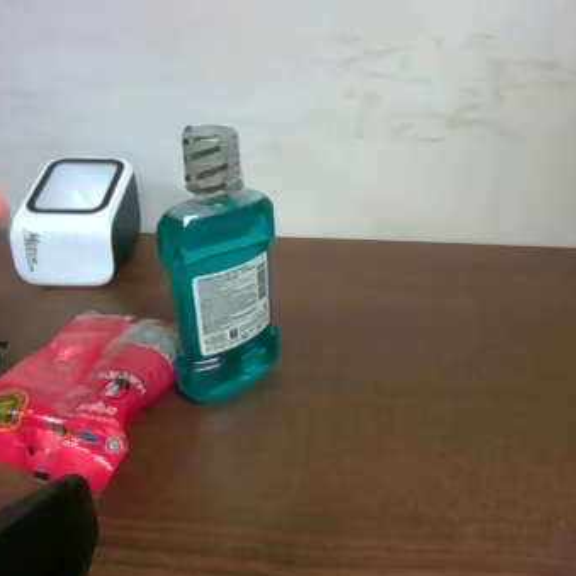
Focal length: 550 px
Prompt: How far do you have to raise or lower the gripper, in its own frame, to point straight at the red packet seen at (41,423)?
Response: 116 mm down.

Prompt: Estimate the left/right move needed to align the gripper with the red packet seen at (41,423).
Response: 178 mm to the left.

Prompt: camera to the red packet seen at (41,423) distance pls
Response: ~305 mm.

